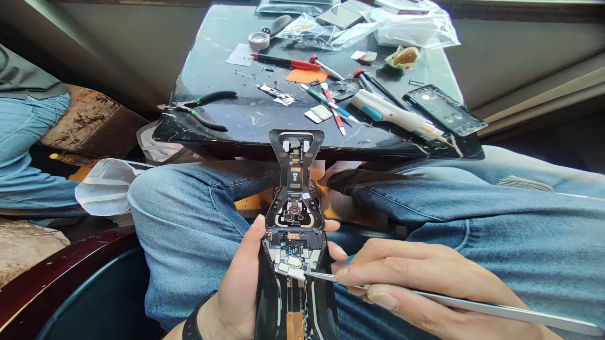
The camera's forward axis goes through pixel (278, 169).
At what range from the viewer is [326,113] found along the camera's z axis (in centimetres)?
26.5

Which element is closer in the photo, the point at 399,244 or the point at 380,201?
the point at 399,244

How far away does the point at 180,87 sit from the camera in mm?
286

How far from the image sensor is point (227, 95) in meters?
0.280

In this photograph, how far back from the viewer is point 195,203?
259mm

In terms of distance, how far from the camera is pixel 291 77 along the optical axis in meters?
0.296

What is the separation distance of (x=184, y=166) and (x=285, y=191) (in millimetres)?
226

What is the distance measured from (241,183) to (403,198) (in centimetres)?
32.8

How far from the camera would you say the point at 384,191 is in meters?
0.314

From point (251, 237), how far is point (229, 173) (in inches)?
8.53

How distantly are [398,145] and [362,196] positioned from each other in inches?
7.20

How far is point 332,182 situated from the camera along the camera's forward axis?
1.490ft

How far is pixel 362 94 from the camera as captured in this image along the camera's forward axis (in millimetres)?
254

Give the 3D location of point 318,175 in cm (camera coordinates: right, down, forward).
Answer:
(14.0, 2.6, 51.2)

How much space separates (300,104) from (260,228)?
0.281 m

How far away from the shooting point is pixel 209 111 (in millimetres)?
269

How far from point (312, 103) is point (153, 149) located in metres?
0.864

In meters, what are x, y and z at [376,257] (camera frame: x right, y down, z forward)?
(0.084, 0.100, 0.126)

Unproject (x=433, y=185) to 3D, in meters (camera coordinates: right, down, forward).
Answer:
(0.279, 0.037, 0.265)
